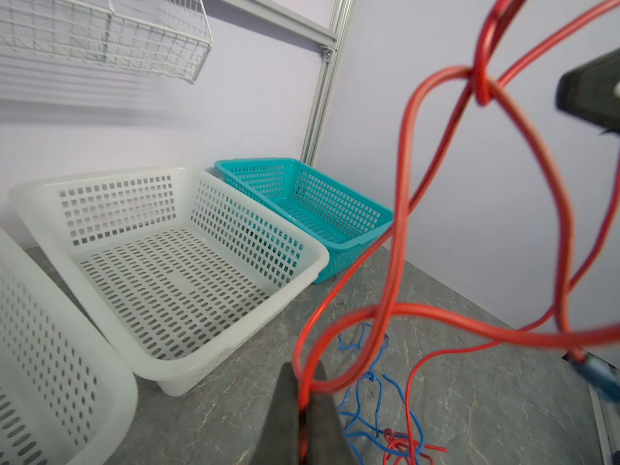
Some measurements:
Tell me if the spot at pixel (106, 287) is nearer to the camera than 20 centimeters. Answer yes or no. no
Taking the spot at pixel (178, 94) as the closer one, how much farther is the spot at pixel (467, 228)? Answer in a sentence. Along the optical axis, the spot at pixel (467, 228) is offset behind the spot at pixel (178, 94) by 13.3 centimeters.
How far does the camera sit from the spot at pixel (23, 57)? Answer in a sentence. The range from the camera to the spot at pixel (23, 57) is 31.3 centimeters.
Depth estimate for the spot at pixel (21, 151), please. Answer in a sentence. The spot at pixel (21, 151) sits 34.5 centimeters from the camera.
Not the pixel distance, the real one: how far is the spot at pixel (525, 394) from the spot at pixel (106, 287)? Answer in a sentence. The real-world distance between the spot at pixel (525, 394) and the spot at pixel (106, 287) is approximately 61.1 centimeters.
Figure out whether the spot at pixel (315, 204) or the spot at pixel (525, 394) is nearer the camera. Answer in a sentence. Between the spot at pixel (525, 394) and the spot at pixel (315, 204), the lens is nearest to the spot at pixel (525, 394).
